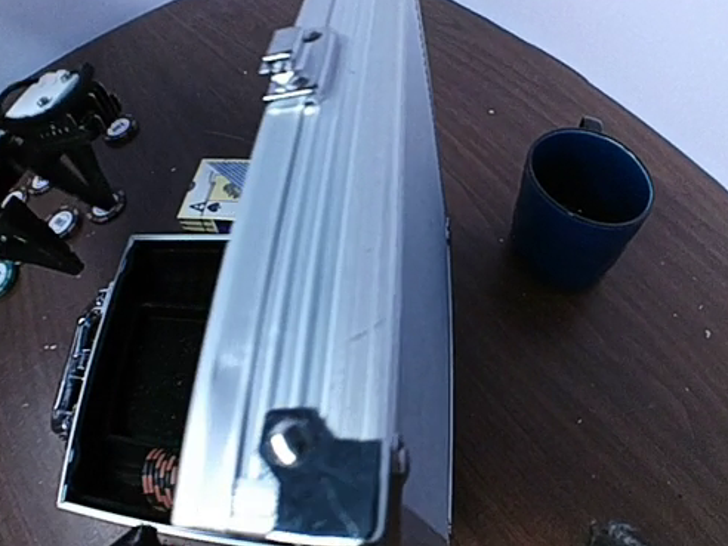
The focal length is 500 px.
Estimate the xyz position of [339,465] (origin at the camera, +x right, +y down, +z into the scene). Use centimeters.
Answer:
(-0.3, 2.5, 6.2)

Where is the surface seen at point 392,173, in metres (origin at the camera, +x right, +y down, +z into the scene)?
(0.005, -0.018, 0.090)

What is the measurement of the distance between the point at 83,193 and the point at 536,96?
42.4cm

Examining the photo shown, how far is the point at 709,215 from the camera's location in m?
0.38

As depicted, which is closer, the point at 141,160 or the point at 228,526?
the point at 228,526

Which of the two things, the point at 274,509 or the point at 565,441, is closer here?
the point at 274,509

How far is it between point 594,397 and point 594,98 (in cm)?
32.6

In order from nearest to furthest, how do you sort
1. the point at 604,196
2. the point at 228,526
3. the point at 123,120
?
the point at 228,526 < the point at 604,196 < the point at 123,120

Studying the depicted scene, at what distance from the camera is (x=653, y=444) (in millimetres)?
282

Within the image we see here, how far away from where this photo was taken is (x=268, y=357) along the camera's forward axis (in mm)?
73

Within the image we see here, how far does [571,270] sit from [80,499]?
354mm

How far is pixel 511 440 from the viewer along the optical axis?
293mm

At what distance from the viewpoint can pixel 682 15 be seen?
0.35 metres

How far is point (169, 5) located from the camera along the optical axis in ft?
2.08

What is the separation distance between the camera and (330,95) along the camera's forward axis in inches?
4.17

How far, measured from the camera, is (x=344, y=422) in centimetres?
6.5

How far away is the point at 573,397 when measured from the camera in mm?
305

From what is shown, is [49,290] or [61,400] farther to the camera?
[49,290]

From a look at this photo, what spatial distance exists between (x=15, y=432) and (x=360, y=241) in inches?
14.47

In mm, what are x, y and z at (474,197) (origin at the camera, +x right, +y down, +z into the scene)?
(89, -61, 398)

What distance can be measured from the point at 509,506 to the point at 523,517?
1.1 cm

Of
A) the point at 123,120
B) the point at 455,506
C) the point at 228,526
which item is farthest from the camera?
the point at 123,120

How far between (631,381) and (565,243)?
109mm
